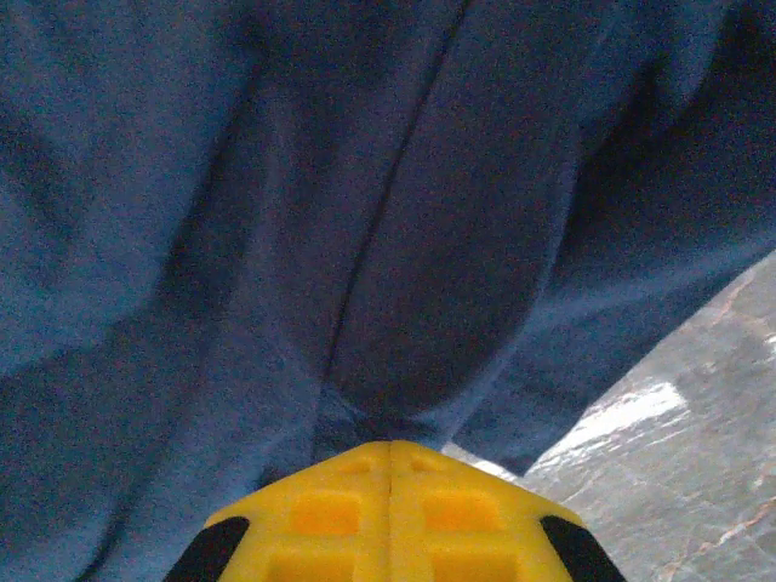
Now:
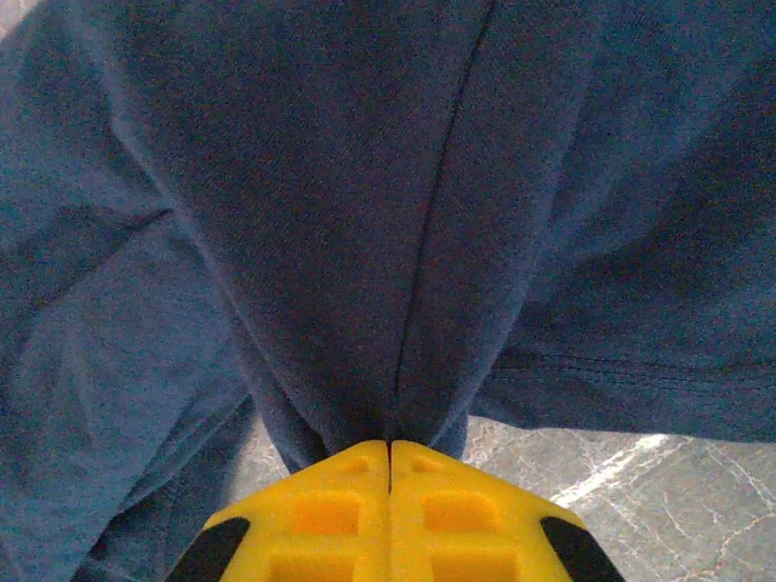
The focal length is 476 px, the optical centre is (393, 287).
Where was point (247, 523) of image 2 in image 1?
on the gripper
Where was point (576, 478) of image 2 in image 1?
out of view
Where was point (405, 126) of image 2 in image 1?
out of view
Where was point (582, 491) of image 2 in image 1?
out of view
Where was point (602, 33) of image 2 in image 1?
out of view
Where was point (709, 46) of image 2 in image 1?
out of view
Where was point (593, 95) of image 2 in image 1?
out of view
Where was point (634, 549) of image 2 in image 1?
out of view
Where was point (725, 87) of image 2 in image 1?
out of view
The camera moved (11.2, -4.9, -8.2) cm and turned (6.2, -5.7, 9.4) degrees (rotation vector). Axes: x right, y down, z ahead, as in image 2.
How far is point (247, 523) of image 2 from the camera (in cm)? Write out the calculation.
In image 1: it moves with the camera, so can't triangulate
Depth by eye ≈ 6.2 cm
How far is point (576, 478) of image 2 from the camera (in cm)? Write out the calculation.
In image 1: out of view, so can't triangulate
Depth by eye ≈ 14.6 cm
